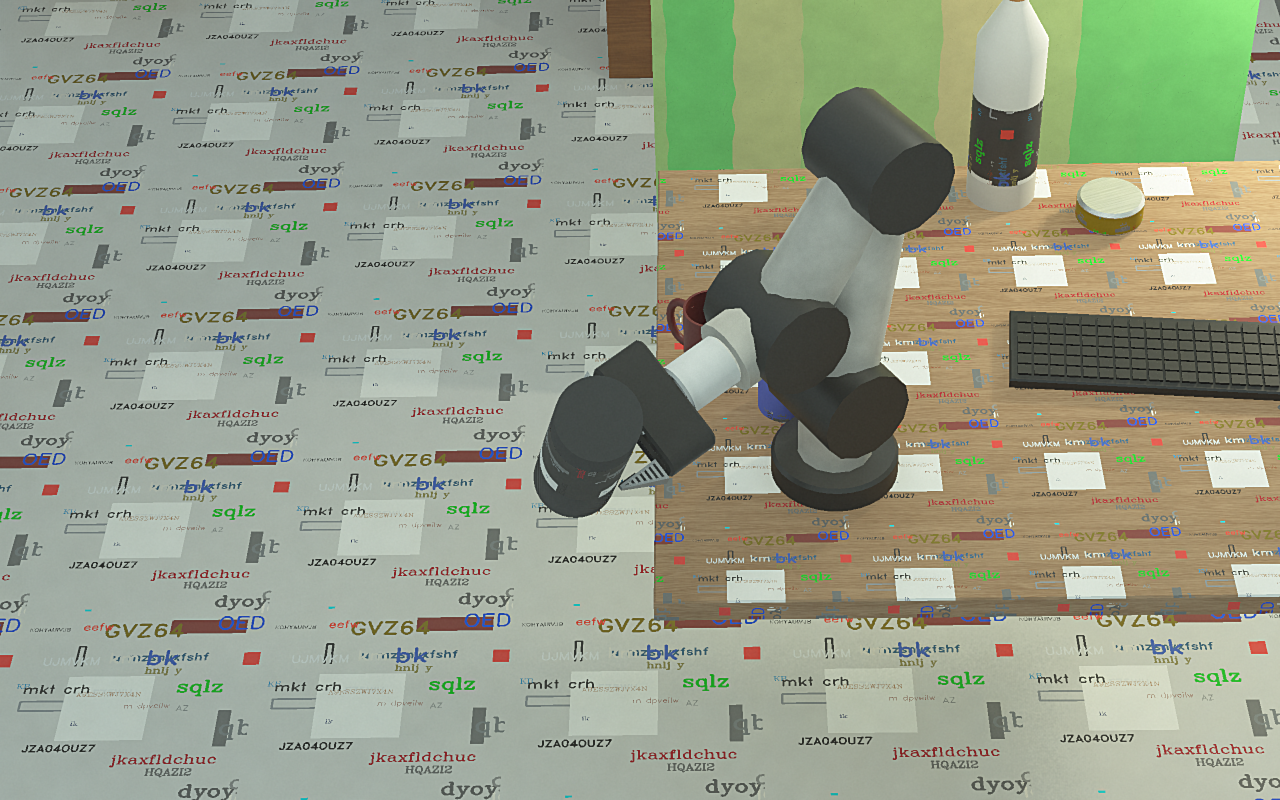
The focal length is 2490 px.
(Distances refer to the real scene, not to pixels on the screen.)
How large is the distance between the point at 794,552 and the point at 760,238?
0.56 m

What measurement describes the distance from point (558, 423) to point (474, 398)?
150.3 cm

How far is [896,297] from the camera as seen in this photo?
3062 mm

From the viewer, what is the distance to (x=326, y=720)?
3.43 meters

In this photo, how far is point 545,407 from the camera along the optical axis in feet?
12.81

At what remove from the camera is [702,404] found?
102.92 inches

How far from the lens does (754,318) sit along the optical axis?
8.559 feet

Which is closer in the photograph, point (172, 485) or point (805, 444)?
point (805, 444)

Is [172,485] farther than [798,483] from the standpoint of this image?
Yes

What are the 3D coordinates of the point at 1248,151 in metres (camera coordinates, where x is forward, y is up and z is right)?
(4.361, 0.435, 1.064)

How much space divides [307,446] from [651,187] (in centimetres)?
84.2

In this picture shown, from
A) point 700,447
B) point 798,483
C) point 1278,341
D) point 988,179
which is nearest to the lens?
point 700,447

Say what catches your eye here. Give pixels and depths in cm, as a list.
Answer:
- can [1109, 206]: 313.0 cm

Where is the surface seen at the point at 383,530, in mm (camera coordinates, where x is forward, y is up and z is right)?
(3708, -194, -381)

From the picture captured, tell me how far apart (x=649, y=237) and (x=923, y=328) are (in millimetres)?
1267

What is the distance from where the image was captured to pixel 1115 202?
313.6 cm

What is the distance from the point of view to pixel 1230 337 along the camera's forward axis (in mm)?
2960

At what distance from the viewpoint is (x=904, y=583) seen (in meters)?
2.69
